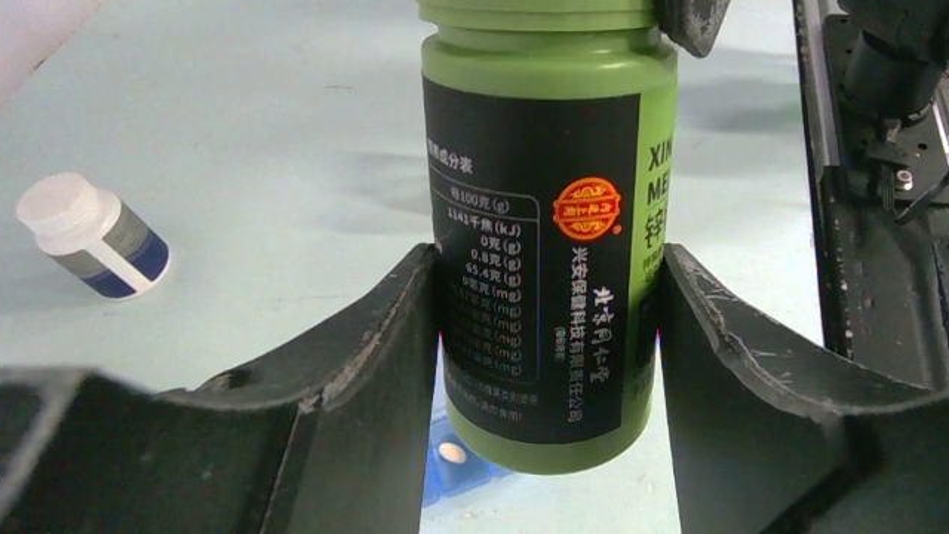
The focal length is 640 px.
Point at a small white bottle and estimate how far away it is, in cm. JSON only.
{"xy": [86, 242], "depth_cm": 38.9}
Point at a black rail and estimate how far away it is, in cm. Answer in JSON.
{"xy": [897, 269], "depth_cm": 40.2}
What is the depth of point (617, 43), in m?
0.11
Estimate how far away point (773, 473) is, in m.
0.07
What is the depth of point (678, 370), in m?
0.12
